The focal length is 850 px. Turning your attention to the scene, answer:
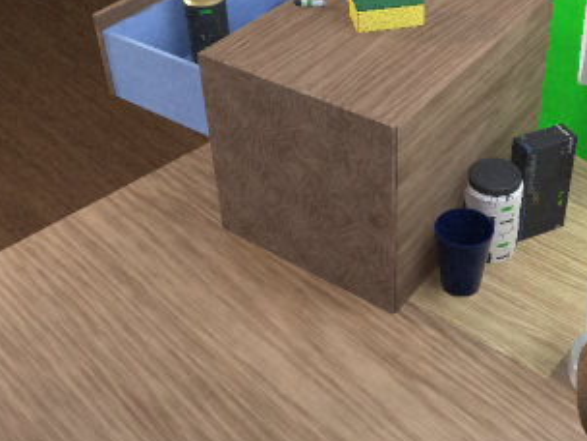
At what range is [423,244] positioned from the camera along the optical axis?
1.160 m

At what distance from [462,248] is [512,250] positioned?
0.148m

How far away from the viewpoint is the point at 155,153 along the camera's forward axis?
2916 mm

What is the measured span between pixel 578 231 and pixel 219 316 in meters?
0.547

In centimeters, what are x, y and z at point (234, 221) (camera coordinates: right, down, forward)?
(-8.8, 0.1, 129.7)

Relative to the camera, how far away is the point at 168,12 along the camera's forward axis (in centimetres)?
135.2

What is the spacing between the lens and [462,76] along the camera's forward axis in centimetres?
106.0

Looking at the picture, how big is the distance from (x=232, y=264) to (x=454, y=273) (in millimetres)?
328

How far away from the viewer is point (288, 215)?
119.9 cm

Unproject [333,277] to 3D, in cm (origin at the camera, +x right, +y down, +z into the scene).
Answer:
(5.6, 8.0, 121.2)

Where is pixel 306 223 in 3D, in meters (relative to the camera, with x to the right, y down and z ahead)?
(0.017, 0.004, 1.183)

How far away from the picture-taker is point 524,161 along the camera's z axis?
116.5 cm

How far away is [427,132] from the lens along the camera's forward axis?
1.040m

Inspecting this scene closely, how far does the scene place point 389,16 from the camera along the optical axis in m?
1.136

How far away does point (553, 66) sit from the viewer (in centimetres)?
164.6
